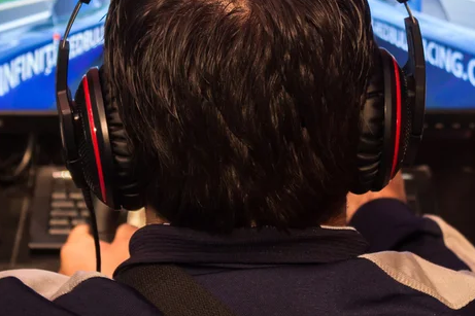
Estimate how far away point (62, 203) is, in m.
0.983
